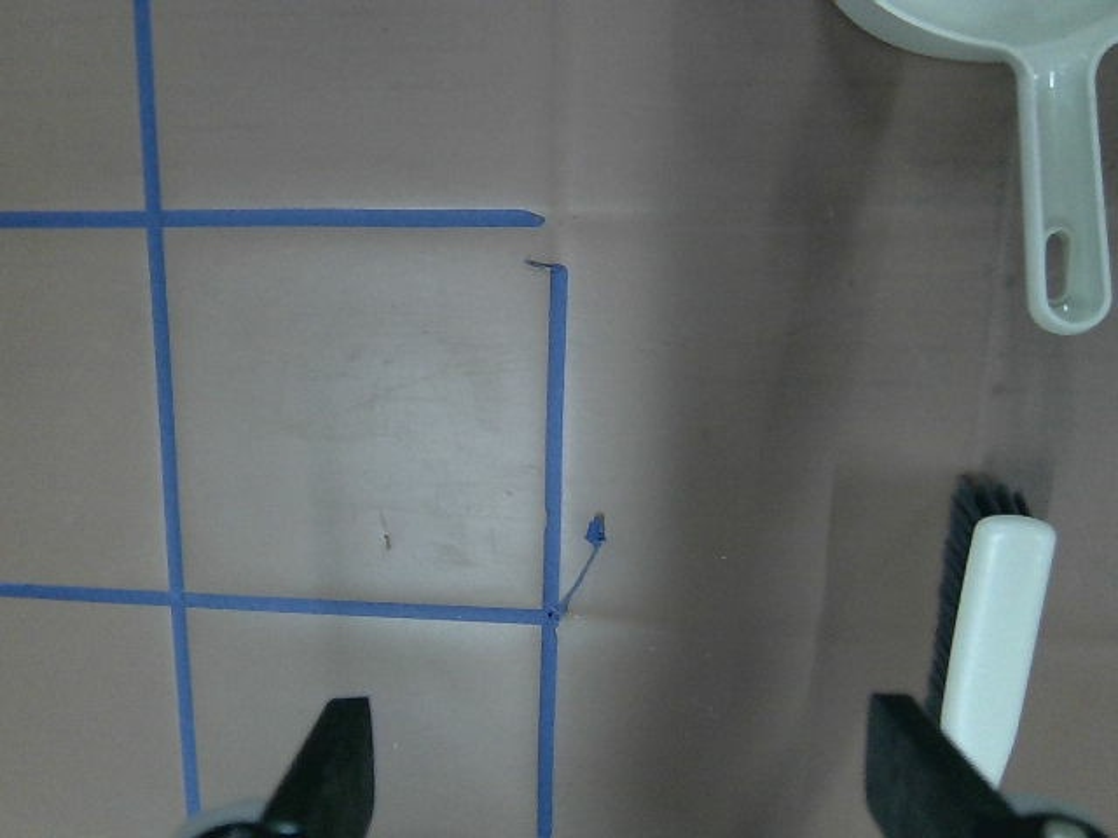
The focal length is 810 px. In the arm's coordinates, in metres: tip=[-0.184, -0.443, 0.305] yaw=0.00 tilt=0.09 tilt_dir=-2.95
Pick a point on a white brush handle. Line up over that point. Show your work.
White brush handle: pixel (1010, 545)
Where the gripper would land: (638, 449)
Error right in the picture ≈ 0.183 m
Error up in the picture ≈ -0.039 m
Picture right, in the arm's axes = (cos(yaw), sin(yaw)) = (cos(0.00), sin(0.00)) = (1.000, 0.000)
Picture up, in the arm's axes = (-sin(yaw), cos(yaw)) = (0.000, 1.000)
Move = error right · picture right + error up · picture up = 0.183 · (1.000, 0.000) + (-0.039) · (0.000, 1.000) = (0.183, -0.039) m
New position = tip + move = (-0.184, -0.443) + (0.183, -0.039) = (-0.001, -0.482) m
Length of the move = √(0.183² + (-0.039)²) = 0.187 m
Lined up to begin with (within 0.02 m)? 0.187 ≥ 0.02, so no
